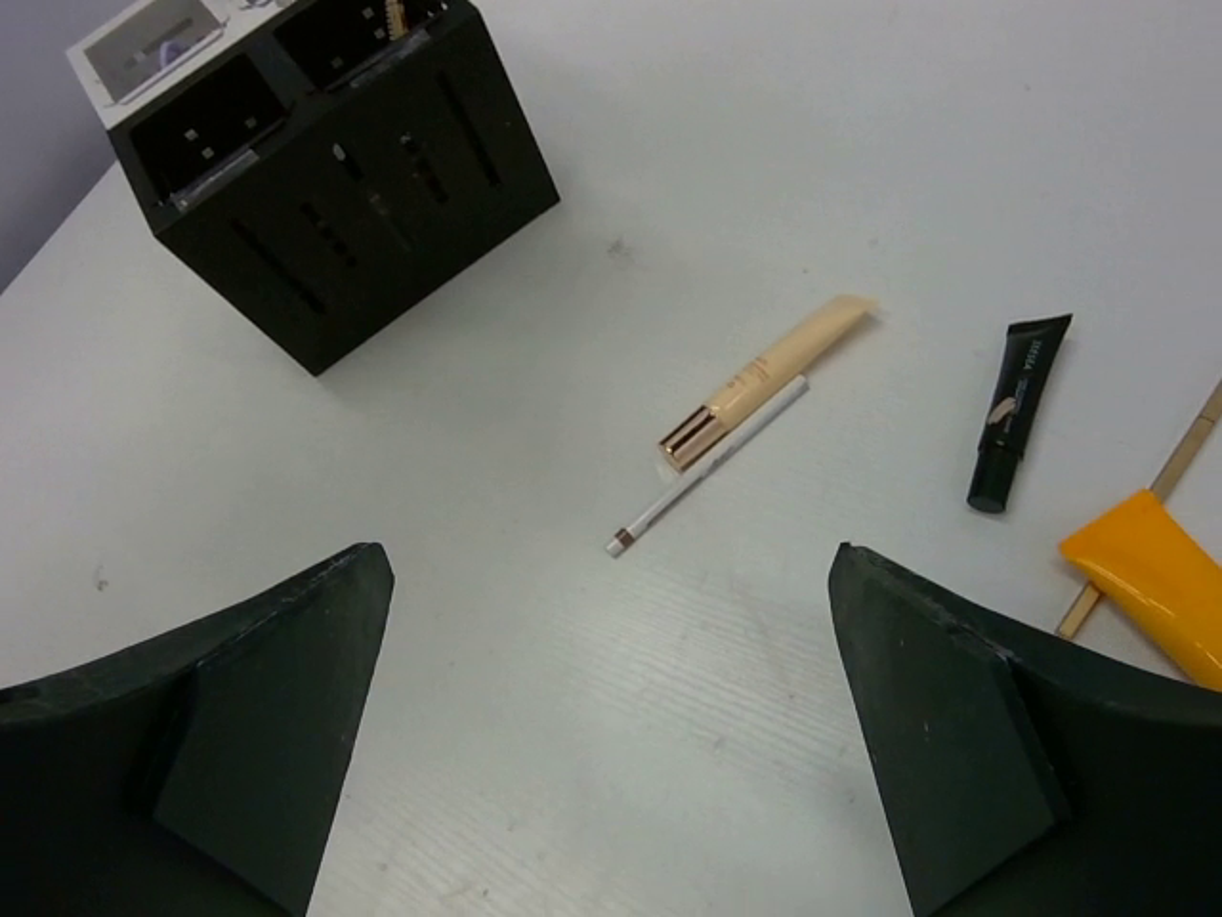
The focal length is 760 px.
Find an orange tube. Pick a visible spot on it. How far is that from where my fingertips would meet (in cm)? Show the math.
Where the fingertips would meet: at (604, 561), depth ~ 14.9 cm
Orange tube: at (1152, 579), depth ~ 27.5 cm
Forward = object depth - fingertip depth = 27.5 - 14.9 = 12.6 cm
Right of the fingertips ~ 20.3 cm
Down from the fingertips ~ 2.5 cm
Straight-line distance = sqrt(forward**2 + right**2 + down**2) = sqrt(12.6**2 + 20.3**2 + 2.5**2) = 24.0 cm
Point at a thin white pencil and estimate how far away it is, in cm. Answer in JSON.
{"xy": [705, 469], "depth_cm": 35.7}
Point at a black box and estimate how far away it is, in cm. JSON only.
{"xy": [335, 161], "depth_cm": 36.8}
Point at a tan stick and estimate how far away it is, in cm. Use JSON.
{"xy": [1169, 474], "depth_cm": 30.3}
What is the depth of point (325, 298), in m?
0.42
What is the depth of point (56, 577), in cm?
44.1
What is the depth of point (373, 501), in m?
0.41
